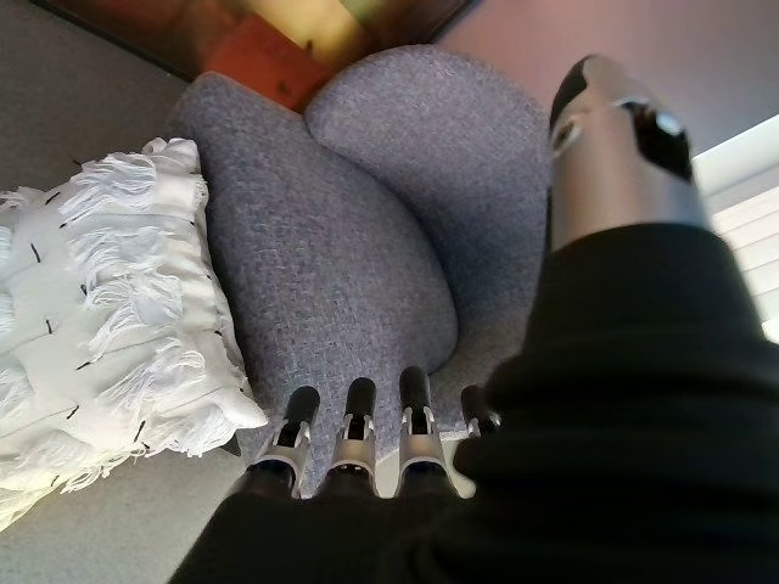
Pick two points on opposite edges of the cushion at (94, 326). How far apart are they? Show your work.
Physical size ≈ 31.2 cm
Endpoints: (58, 186), (129, 458)
Size in pixels = sqrt((129 - 58)^2 + (458 - 186)^2) = 281 px
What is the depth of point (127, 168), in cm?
41.7
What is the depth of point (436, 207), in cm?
87.0
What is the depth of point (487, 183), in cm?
82.7
